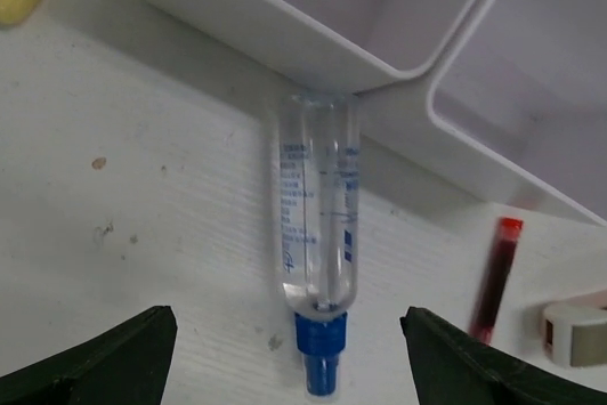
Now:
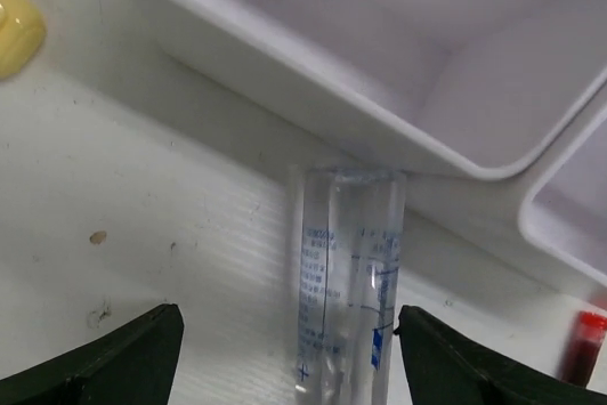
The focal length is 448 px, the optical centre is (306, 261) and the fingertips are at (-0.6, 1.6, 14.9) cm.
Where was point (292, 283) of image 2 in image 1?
[271, 199]
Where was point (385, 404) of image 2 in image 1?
[355, 289]
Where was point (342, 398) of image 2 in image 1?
[322, 287]
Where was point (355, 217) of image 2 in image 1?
[320, 138]
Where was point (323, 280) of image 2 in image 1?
[300, 185]
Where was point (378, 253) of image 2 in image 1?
[341, 168]
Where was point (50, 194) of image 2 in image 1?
[56, 127]
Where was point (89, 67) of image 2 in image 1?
[83, 15]
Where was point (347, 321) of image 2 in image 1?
[320, 226]
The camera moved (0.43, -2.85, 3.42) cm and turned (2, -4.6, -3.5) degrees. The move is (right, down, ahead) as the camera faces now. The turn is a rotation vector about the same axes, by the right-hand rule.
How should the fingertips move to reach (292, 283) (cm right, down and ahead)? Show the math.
In image 1: (271, 199)
Lens distortion: small
Without the rotation = (271, 199) rotated by (-2, 4.6, 3.5) degrees = (310, 214)
Parallax in y = 214 - 283 = -69 px
Pixels from centre = 214 - 261 = -47 px
Depth = (focal length · move down - pixels from centre · move ahead) / parallax = (448 · (-2.85) - (-47) · 3.42) / (-69) = (-1276.8 - (-160.74)) / (-69) = -1116.06 / (-69) = 16.2 cm
Right of the camera = (x - centre x) · depth / focal length = (292 - 306) · 16.2 / 448 = -0.5 cm
Down from the camera = (y - centre y) · depth / focal length = (283 - 261) · 16.2 / 448 = 0.8 cm
Offset = (right, down, depth) - fingertips = (-0.5, 0.8, 16.2) - (-0.6, 1.6, 14.9) = (0.1, -0.8, 1.3) cm
Between the fingers? maybe
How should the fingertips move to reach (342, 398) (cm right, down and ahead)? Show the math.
In image 1: (322, 287)
Lens distortion: small
Without the rotation = (322, 287) rotated by (-2, 4.6, 3.5) degrees = (356, 305)
Parallax in y = 305 - 398 = -93 px
Pixels from centre = 305 - 261 = 44 px
Depth = (focal length · move down - pixels from centre · move ahead) / parallax = (448 · (-2.85) - 44 · 3.42) / (-93) = (-1276.8 - 150.48) / (-93) = -1427.28 / (-93) = 15.3 cm
Right of the camera = (x - centre x) · depth / focal length = (342 - 306) · 15.3 / 448 = 1.2 cm
Down from the camera = (y - centre y) · depth / focal length = (398 - 261) · 15.3 / 448 = 4.7 cm
Offset = (right, down, depth) - fingertips = (1.2, 4.7, 15.3) - (-0.6, 1.6, 14.9) = (1.8, 3.1, 0.4) cm
Between the fingers? no
